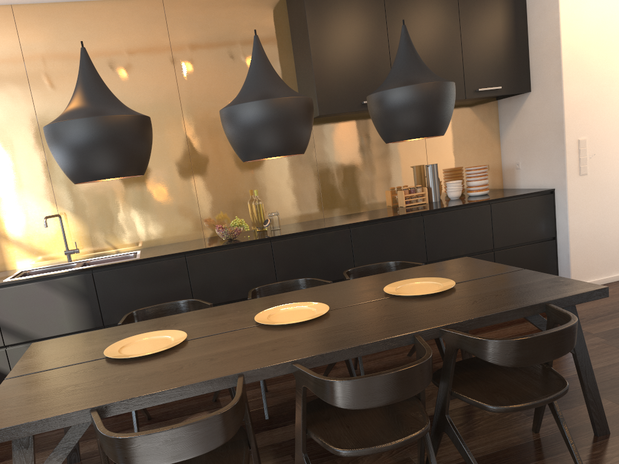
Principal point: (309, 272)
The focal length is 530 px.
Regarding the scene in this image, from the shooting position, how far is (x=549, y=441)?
7.90 ft

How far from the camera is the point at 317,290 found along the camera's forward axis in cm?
297

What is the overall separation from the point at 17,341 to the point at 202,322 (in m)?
1.72

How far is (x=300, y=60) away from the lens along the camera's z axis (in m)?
4.35

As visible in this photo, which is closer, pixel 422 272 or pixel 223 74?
pixel 422 272

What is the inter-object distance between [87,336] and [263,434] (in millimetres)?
1033

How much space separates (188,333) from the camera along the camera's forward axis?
2.46 m

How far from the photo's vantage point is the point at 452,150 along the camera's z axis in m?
5.05

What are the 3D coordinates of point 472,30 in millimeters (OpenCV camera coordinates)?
(1345, -1996, 4413)

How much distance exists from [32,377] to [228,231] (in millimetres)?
2057

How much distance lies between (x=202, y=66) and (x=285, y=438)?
304 centimetres

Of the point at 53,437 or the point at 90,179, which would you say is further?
the point at 53,437

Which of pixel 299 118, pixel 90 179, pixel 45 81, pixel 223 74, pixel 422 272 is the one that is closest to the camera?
pixel 90 179

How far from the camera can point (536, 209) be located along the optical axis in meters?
4.58

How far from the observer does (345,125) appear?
4714 millimetres

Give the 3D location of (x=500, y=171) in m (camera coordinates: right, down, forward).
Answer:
(1.86, -0.99, 5.22)

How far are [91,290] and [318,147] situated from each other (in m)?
2.23

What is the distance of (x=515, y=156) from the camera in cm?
501

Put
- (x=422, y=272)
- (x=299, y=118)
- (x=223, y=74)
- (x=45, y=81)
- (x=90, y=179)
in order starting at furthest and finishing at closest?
(x=223, y=74), (x=45, y=81), (x=422, y=272), (x=299, y=118), (x=90, y=179)

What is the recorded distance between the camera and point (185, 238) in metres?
4.47

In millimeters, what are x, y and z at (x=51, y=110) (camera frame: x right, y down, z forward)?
(-1955, -1221, 4045)

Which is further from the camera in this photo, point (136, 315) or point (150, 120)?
point (136, 315)

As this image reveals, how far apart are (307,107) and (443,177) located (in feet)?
10.2
